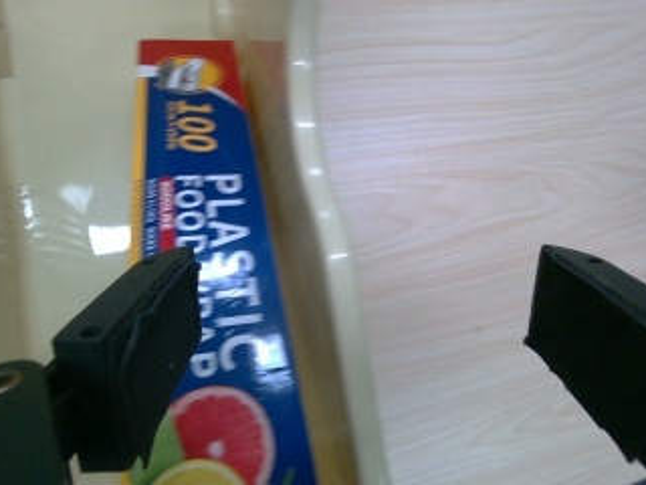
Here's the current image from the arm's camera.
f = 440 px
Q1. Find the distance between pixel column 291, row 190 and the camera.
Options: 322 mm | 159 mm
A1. 159 mm

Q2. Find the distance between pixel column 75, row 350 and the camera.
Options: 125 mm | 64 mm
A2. 64 mm

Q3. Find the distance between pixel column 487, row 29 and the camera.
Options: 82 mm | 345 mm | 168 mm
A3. 345 mm

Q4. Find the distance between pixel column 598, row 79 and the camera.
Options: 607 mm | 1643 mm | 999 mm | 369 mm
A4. 369 mm

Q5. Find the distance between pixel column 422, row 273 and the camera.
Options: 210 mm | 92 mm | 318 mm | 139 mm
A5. 318 mm

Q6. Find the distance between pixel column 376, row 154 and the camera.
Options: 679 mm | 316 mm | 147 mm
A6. 316 mm

